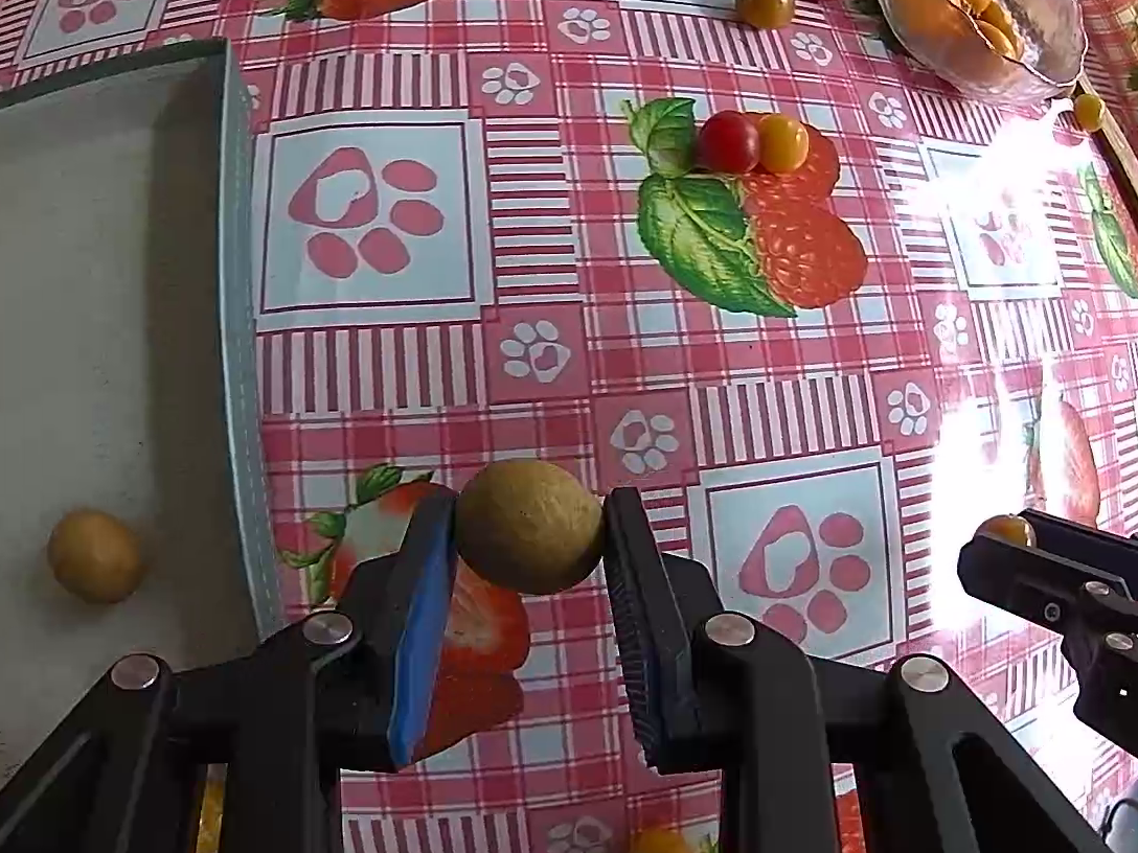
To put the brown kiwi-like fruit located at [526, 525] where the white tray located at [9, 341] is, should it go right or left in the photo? left
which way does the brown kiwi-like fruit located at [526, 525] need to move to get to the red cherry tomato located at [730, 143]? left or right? right
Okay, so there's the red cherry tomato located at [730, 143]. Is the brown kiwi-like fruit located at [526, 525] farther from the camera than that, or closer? closer
